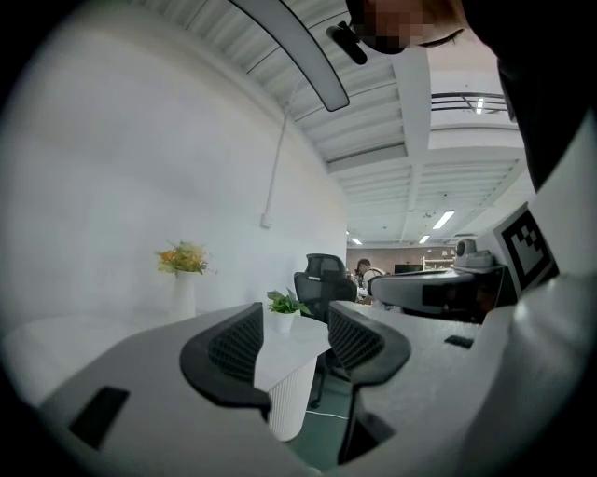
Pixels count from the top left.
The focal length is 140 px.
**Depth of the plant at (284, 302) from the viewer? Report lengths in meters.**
0.570

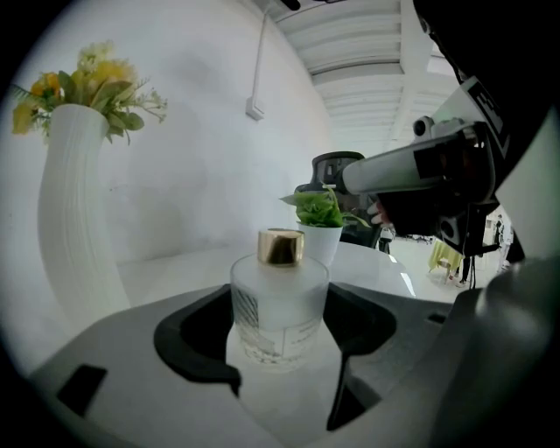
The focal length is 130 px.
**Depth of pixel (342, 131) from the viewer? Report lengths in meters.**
2.719

